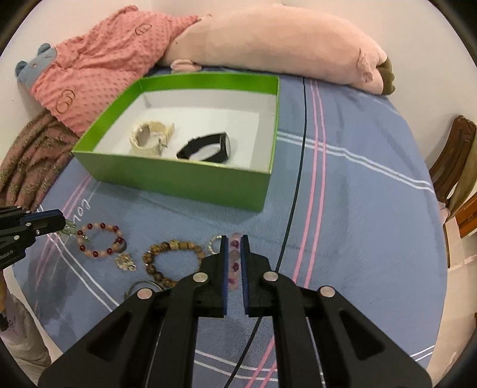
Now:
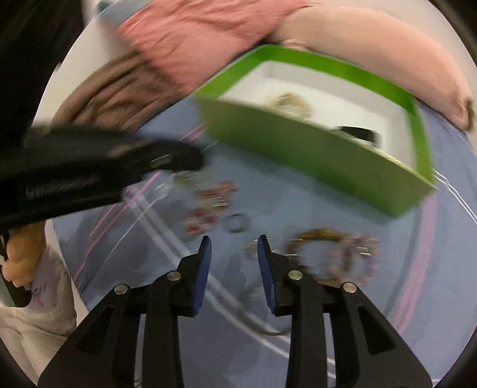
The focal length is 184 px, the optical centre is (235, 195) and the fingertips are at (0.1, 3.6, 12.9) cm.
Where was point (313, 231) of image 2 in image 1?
[164, 243]
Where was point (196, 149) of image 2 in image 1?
[60, 215]
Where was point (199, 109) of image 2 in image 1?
[80, 162]
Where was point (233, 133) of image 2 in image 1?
[109, 175]
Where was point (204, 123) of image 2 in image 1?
[89, 171]
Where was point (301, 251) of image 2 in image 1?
[153, 261]
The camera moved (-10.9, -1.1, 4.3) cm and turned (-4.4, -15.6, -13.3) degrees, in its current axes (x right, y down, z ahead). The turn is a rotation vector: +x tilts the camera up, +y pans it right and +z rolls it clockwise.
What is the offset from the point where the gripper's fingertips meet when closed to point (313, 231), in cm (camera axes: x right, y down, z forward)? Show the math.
In image 1: (164, 243)
Lens distortion: too large to triangulate
Depth by eye: about 16.5 cm
Right of the camera: about 7.6 cm
Down from the camera: about 3.6 cm
Offset = (right, down, depth) - fingertips = (7.6, 3.6, 16.5) - (0.1, 3.6, 12.9) = (7.5, 0.0, 3.6) cm
Would closing now pinch that exact spot? no
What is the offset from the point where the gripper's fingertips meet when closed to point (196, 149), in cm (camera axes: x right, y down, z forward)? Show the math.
In image 1: (60, 215)
Lens distortion: too large to triangulate
Depth by eye: about 11.1 cm
Right of the camera: about -2.5 cm
Down from the camera: about -2.9 cm
Offset = (right, down, depth) - fingertips = (-2.5, -2.9, 11.1) - (0.1, 3.6, 12.9) = (-2.6, -6.5, -1.8) cm
Would closing now pinch that exact spot? no
